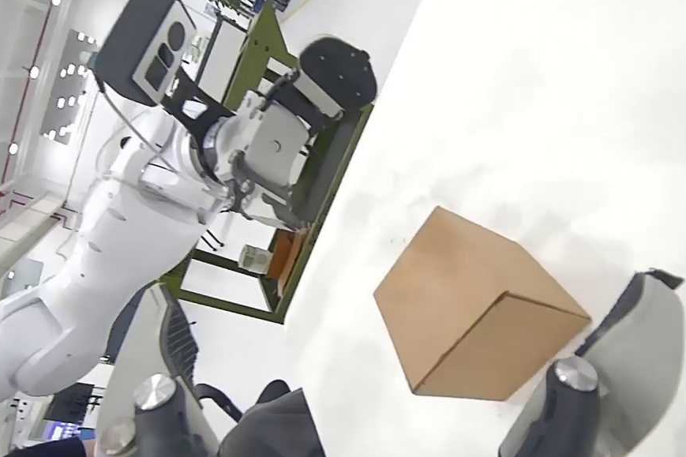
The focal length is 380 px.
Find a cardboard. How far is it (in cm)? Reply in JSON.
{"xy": [476, 318], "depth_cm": 18.2}
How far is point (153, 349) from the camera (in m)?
0.09
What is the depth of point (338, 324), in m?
0.47
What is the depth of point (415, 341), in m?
0.21
